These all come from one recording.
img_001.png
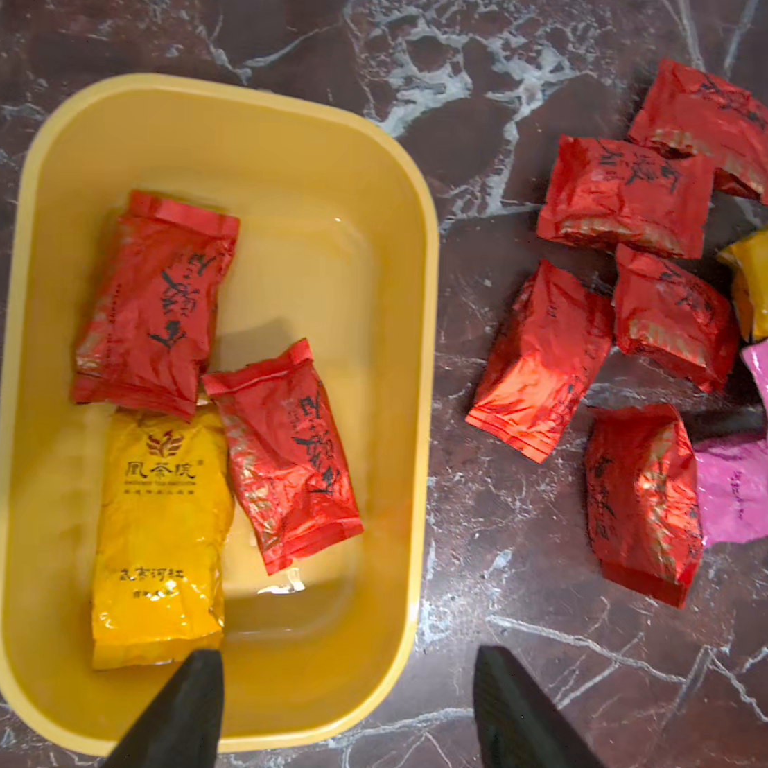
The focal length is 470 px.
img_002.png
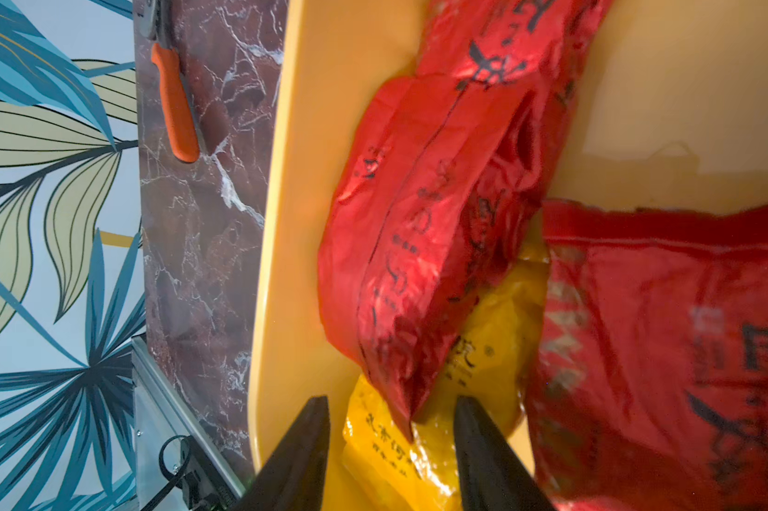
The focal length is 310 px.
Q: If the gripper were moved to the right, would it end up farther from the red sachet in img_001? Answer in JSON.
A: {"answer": true}
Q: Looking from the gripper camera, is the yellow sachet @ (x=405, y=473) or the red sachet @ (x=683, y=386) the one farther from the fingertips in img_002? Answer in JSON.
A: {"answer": "red sachet"}
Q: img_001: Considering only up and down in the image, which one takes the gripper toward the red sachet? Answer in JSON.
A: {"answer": "up"}
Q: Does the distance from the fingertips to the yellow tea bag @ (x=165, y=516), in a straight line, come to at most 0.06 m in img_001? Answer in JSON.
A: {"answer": false}
